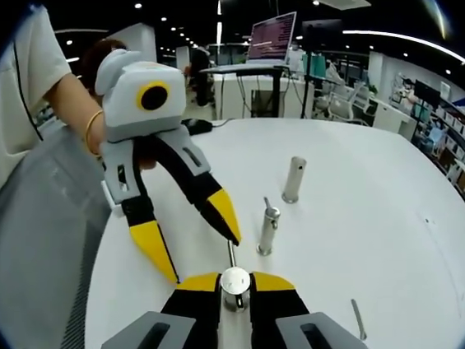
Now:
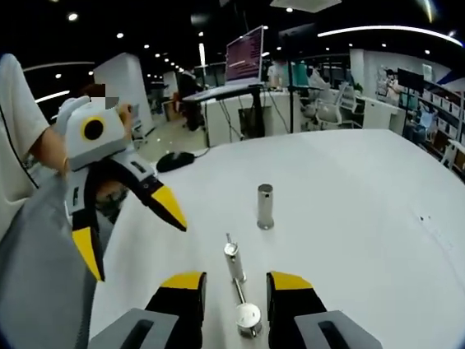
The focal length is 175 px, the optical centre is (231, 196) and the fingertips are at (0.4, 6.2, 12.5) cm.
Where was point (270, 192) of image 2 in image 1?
[303, 165]
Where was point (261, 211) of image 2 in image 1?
[289, 184]
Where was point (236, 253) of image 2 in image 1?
[278, 217]
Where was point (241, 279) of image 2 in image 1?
[269, 250]
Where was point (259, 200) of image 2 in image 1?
[291, 171]
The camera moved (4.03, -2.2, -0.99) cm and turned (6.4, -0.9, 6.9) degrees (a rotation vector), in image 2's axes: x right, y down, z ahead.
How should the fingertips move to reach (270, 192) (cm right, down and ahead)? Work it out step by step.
Match in image 1: (303, 165)
Lens distortion: too large to triangulate
Estimated depth ~ 21.3 cm
Right of the camera ~ 4.9 cm
Down from the camera ~ -0.4 cm
Offset = (right, down, depth) - fingertips = (4.9, -0.4, 21.3) - (0.4, 6.2, 12.5) = (4.5, -6.6, 8.8) cm
Between the fingers? no
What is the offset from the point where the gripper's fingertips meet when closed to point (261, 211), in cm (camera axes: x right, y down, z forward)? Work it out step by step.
Match in image 1: (289, 184)
Lens distortion: too large to triangulate
Estimated depth ~ 23.5 cm
Right of the camera = (x - centre x) * depth / focal length = (261 - 231) * 23.5 / 175 = 4.0 cm
Down from the camera = (y - centre y) * depth / focal length = (211 - 196) * 23.5 / 175 = 2.0 cm
Offset = (right, down, depth) - fingertips = (4.0, 2.0, 23.5) - (0.4, 6.2, 12.5) = (3.6, -4.2, 11.0) cm
Between the fingers? no
